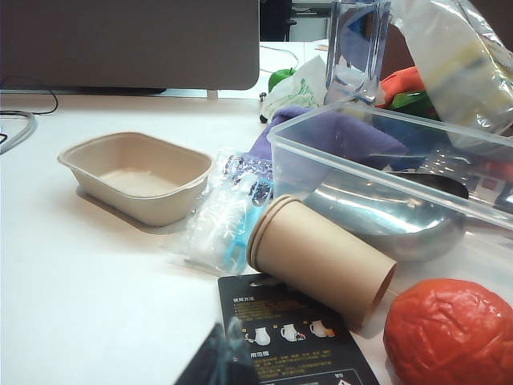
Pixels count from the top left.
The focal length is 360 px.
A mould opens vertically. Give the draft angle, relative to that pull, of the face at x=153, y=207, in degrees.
21
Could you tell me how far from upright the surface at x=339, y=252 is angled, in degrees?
66
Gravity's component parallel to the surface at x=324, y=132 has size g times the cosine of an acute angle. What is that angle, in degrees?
1
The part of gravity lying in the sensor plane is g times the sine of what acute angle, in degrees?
59
